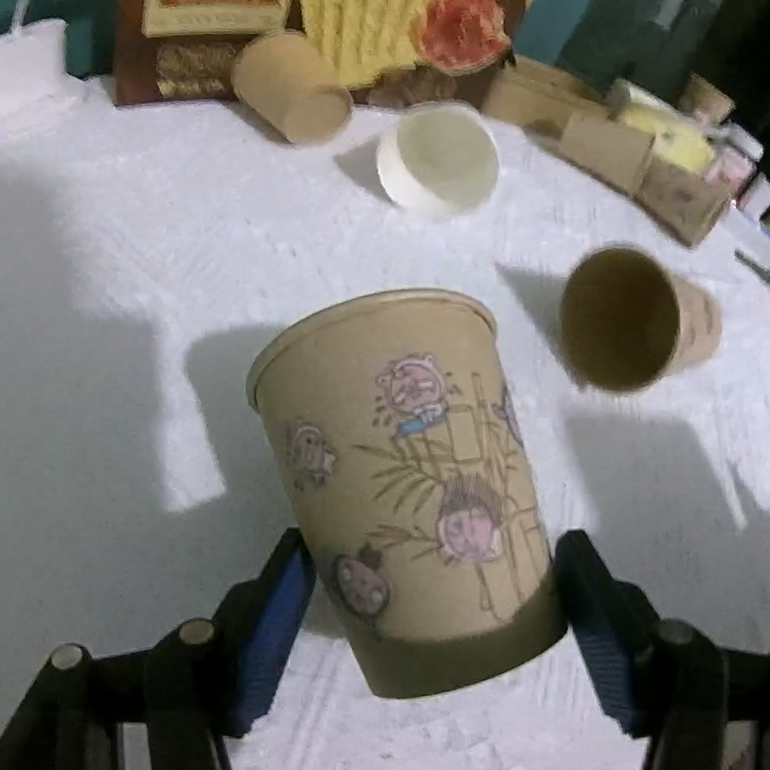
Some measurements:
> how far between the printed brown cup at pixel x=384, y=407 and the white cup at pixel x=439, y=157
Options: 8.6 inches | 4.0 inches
8.6 inches
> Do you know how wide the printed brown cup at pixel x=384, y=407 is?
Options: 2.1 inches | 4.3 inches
2.1 inches
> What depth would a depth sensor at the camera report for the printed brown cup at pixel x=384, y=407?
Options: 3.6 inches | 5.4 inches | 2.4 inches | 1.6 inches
3.6 inches
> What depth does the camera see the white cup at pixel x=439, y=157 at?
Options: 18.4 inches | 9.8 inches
9.8 inches
